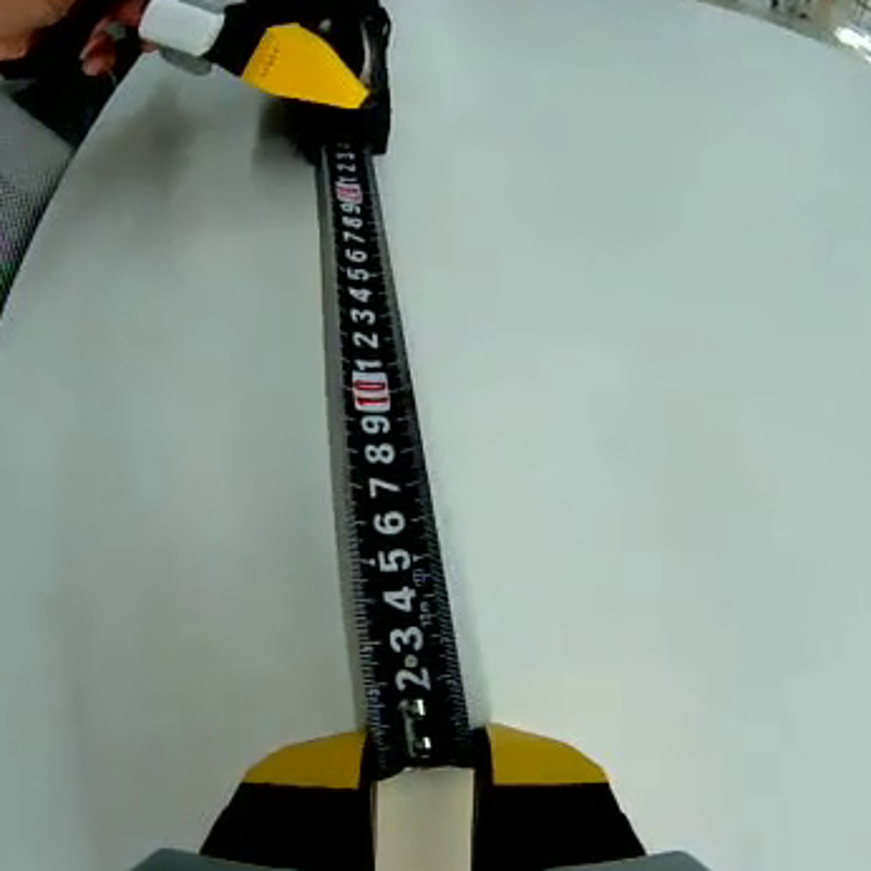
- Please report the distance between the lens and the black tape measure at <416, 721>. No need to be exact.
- Approx. 4 in
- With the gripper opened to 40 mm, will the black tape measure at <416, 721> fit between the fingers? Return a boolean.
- True
